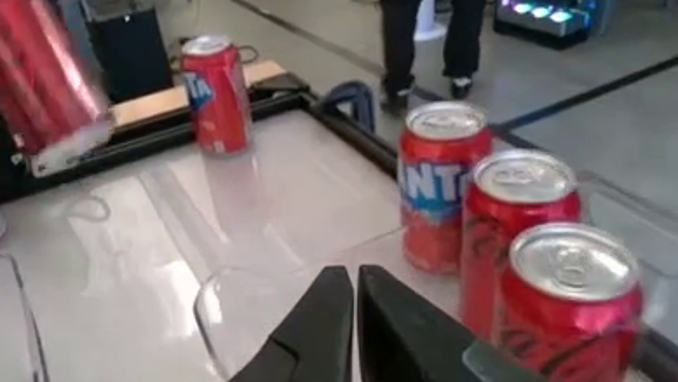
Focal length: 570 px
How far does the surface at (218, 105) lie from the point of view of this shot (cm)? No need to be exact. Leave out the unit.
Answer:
61
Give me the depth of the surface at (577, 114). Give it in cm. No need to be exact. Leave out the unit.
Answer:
250
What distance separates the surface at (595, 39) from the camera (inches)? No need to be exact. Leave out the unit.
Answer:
127
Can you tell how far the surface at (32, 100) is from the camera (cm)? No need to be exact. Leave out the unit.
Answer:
36
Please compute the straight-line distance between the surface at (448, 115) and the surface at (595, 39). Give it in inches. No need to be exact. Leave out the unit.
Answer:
125
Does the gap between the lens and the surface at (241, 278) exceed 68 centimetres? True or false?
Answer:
False
